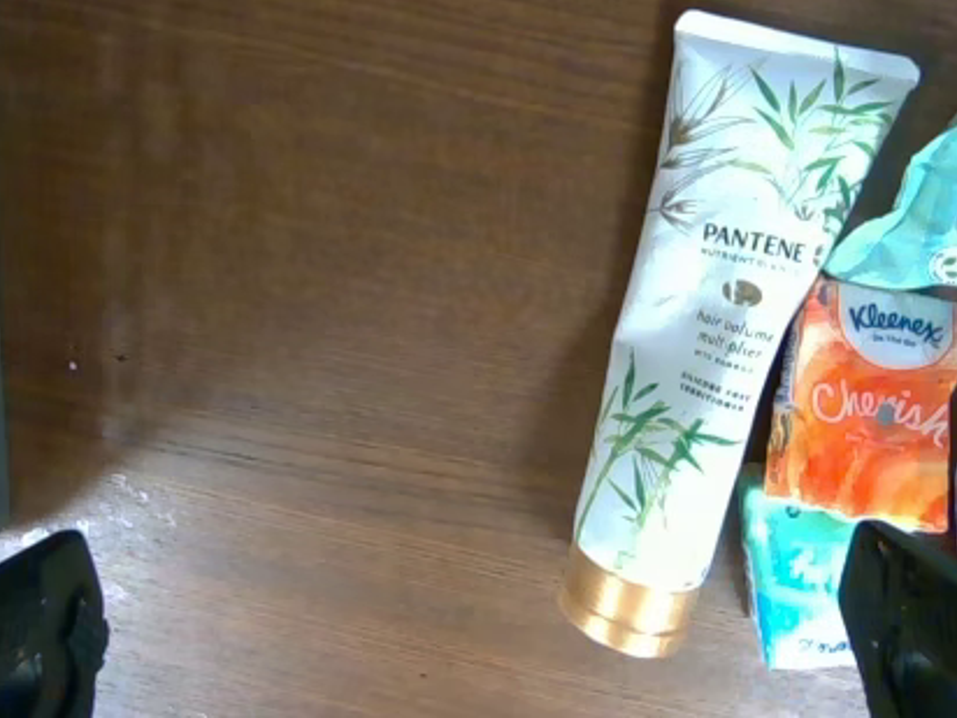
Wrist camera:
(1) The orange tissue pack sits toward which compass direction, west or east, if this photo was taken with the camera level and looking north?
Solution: East
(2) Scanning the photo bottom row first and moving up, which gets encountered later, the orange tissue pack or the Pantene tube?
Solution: The Pantene tube
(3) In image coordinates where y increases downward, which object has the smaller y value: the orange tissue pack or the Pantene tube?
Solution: The Pantene tube
